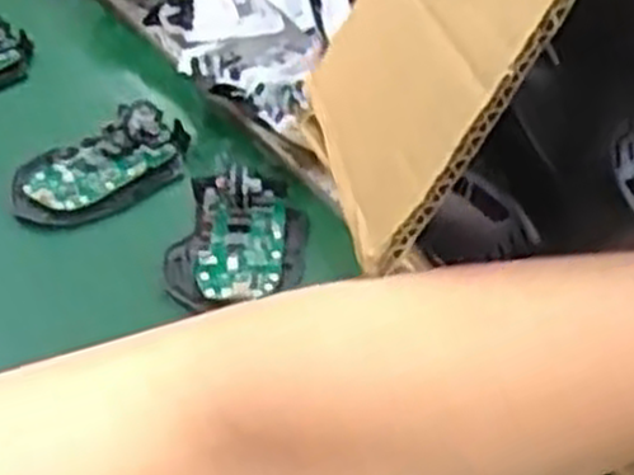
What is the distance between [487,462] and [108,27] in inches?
25.59

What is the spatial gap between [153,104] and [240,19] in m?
0.095

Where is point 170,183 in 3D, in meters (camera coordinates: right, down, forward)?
(-0.088, -0.033, 0.639)

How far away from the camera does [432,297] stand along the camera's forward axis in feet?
0.874

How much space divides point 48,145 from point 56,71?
0.104 m

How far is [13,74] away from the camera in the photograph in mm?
726

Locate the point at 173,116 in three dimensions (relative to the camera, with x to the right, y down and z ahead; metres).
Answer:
(-0.091, -0.078, 0.671)

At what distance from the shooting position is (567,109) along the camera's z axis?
0.374 m

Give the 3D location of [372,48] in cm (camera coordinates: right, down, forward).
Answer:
(2.2, -7.3, 39.8)

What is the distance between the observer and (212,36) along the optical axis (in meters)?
0.710

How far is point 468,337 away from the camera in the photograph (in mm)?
257

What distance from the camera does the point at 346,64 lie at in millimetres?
406

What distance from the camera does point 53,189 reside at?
0.617m

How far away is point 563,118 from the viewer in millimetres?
374

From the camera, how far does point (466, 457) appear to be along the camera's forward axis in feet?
0.845

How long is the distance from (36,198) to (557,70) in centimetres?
34.8
